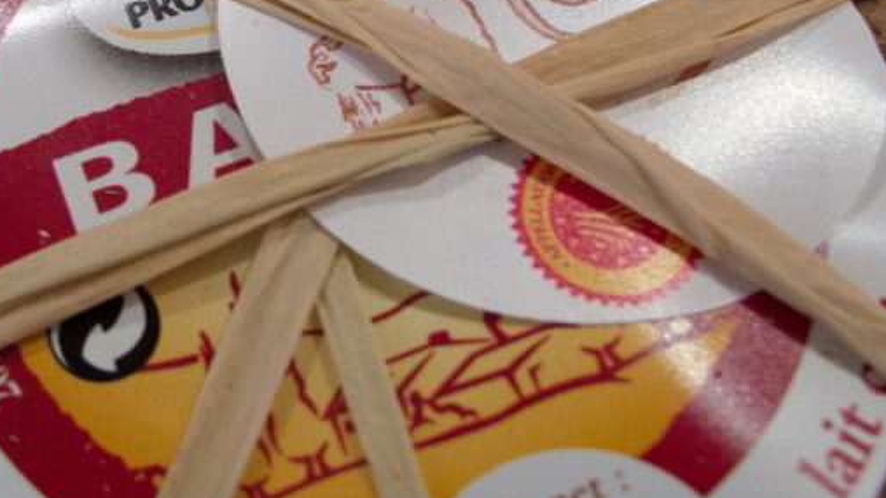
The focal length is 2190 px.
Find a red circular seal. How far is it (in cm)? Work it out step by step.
Location: (595, 240)
Endpoints: (512, 194), (677, 285)
Apparent size = sqrt((677 - 512)^2 + (285 - 194)^2) = 188 px
True size ≈ 1.2 cm
Distance = focal length * true size / apparent size = 2190 * 1.2 / 188 = 14.0 cm
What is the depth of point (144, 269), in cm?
13.5
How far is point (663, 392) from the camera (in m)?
0.131
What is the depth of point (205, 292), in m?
0.136
